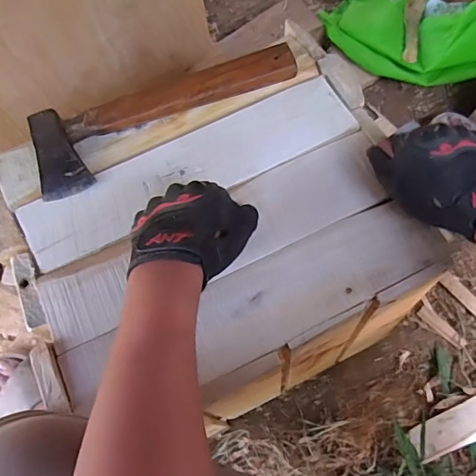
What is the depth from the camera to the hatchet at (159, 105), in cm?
54.5
